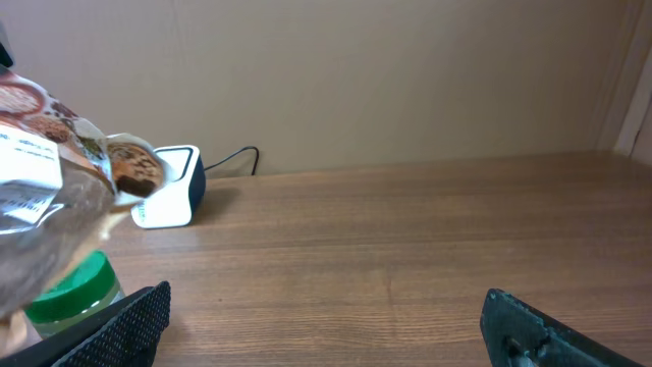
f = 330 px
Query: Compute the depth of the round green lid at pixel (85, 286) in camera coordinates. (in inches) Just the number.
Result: 10.4
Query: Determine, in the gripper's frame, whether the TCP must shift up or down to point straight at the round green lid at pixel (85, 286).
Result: down
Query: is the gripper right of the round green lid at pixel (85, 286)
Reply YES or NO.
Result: YES
